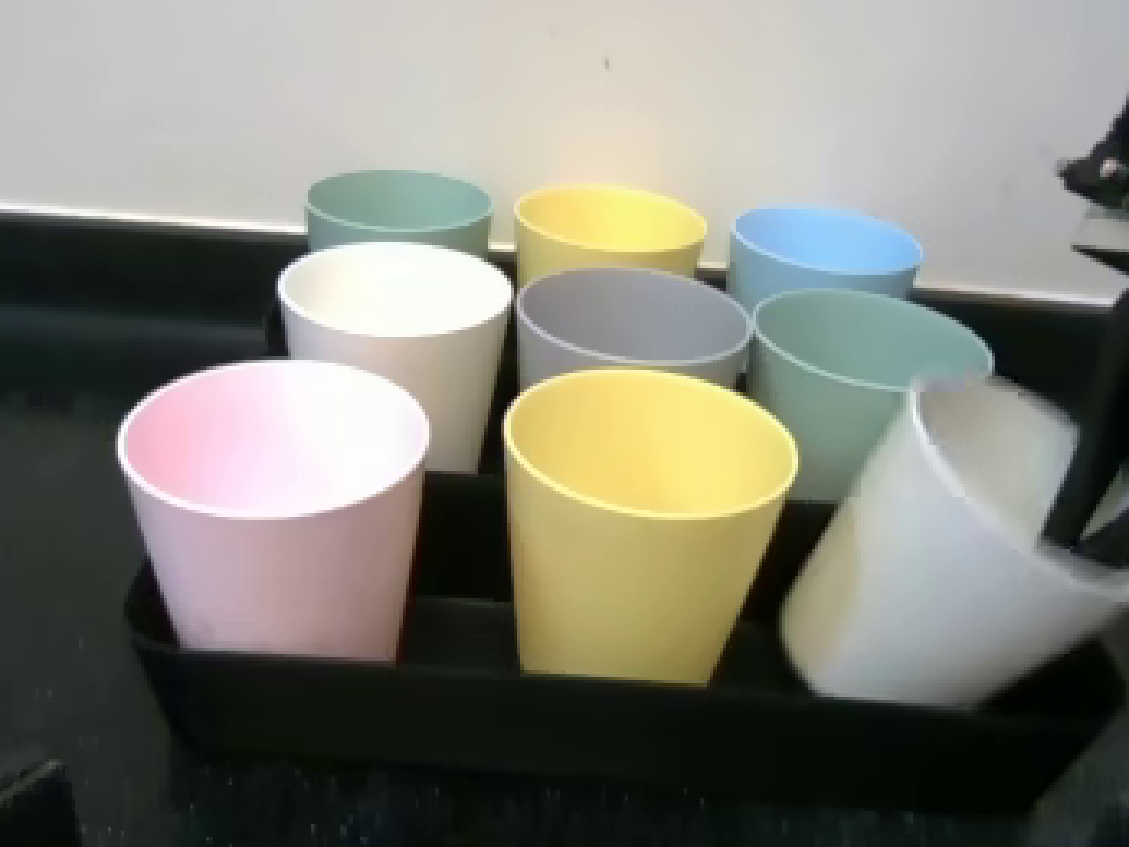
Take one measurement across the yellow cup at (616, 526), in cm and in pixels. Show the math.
True span ≈ 6.8 cm
Opposite edges: (508, 526), (777, 526)
Apparent span = 777 - 508 = 269 px
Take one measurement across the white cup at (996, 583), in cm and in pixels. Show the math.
True span ≈ 6.7 cm
Opposite edges: (848, 497), (1089, 637)
Apparent span = √((1089 - 848)² + (637 - 497)²) = 279 px
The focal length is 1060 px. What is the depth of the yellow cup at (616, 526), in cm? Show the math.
Distance from the camera = focal length × true span / apparent span = 1060 × 6.8 / 269 = 26.8 cm
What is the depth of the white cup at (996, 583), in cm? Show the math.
Distance from the camera = focal length × true span / apparent span = 1060 × 6.7 / 279 = 25.5 cm
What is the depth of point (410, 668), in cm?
26.7
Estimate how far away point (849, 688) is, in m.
0.288
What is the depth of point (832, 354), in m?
0.395
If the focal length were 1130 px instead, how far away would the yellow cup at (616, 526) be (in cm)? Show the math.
Distance from the camera = focal length × true span / apparent span = 1130 × 6.8 / 269 = 28.6 cm
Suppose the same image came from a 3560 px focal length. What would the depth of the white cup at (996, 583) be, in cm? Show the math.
Distance from the camera = focal length × true span / apparent span = 3560 × 6.7 / 279 = 85.5 cm
